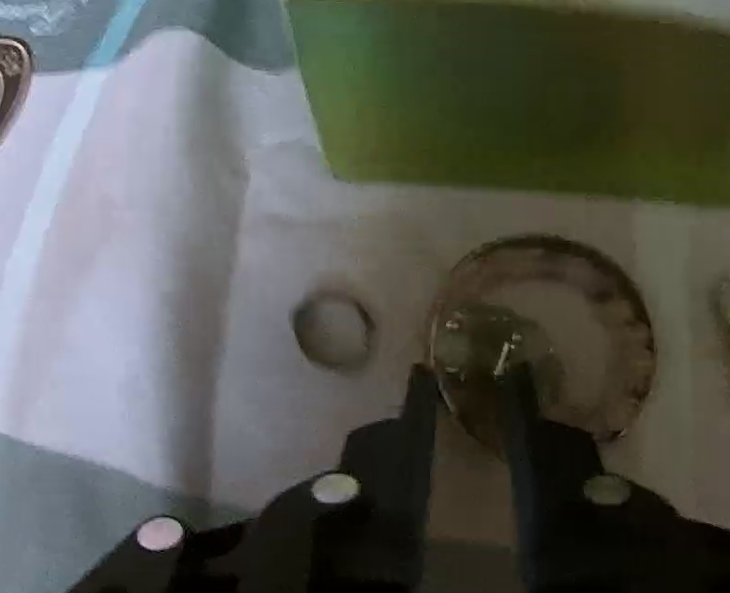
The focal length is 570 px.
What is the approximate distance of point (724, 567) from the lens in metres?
0.060

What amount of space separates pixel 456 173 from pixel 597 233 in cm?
4.3

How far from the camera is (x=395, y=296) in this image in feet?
0.489

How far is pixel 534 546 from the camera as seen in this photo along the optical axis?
7.2 centimetres

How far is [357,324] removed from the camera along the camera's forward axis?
148mm

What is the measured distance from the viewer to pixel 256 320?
0.151 m

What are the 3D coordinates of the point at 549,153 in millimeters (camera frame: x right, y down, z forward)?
(45, -35, 133)

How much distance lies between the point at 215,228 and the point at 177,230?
1.1 cm

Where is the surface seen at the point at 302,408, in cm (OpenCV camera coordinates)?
(-1.6, 2.8, 14.2)

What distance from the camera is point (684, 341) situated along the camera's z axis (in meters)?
0.135

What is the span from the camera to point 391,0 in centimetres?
9.3

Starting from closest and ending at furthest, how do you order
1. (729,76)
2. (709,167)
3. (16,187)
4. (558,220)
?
(729,76), (709,167), (558,220), (16,187)

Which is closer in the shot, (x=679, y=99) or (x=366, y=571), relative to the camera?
(x=366, y=571)

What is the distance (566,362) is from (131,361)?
4.42 inches

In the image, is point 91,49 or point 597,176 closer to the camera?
point 597,176

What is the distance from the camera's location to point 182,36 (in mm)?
168

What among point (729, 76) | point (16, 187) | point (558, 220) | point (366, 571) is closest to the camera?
point (366, 571)

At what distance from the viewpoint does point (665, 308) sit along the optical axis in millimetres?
139

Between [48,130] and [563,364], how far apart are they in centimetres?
19.0

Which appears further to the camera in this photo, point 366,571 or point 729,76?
point 729,76

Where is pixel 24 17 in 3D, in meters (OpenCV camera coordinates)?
(-0.166, -0.121, 0.209)

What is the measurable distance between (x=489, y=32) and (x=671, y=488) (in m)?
0.116

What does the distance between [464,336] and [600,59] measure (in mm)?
73
